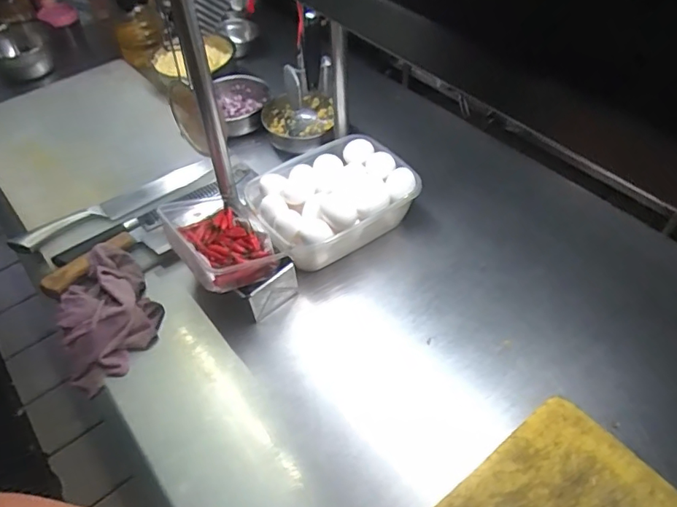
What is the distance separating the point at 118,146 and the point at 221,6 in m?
0.509

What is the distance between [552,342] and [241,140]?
62.3 cm

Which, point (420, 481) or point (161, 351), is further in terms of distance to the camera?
point (161, 351)

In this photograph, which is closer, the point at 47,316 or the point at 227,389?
the point at 227,389

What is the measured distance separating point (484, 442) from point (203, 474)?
0.315 metres

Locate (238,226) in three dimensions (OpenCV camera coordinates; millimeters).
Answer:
(-139, -38, 714)

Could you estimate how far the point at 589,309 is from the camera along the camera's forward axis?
0.709 metres

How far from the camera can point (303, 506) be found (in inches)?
21.79

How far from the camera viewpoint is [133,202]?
84.0 cm

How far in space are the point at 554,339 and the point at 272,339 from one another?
0.373 metres

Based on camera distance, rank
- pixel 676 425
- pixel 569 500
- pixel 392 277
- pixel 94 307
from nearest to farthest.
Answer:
pixel 569 500, pixel 676 425, pixel 94 307, pixel 392 277

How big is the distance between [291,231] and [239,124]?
1.097 feet

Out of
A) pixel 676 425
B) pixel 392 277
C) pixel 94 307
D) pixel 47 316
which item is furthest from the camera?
pixel 47 316

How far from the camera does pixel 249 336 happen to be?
2.281 feet

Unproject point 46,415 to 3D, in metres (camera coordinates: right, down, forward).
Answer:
(-0.888, 0.494, 1.568)

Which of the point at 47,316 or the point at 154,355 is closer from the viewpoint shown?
the point at 154,355

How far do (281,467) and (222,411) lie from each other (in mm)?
100

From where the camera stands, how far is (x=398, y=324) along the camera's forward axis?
0.691 meters

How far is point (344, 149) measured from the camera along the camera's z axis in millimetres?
822

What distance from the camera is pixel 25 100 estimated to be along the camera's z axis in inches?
44.09

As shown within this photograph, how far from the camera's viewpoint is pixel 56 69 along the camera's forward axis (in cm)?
117.9

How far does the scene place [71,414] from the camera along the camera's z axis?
1.546 metres

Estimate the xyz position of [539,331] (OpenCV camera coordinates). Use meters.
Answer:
(0.267, 0.104, 0.685)
